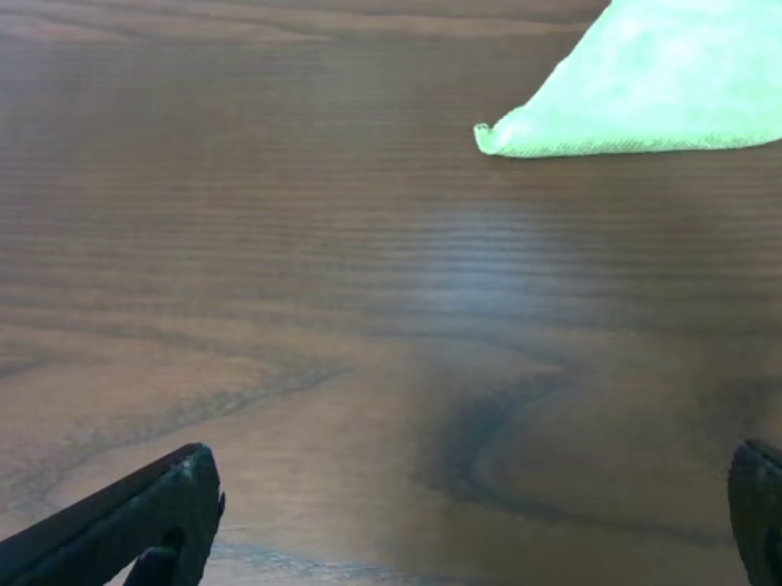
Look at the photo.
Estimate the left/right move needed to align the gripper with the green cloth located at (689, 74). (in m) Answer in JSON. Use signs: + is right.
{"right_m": 0.098}
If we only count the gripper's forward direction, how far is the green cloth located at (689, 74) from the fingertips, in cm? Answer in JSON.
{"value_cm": 18.1}
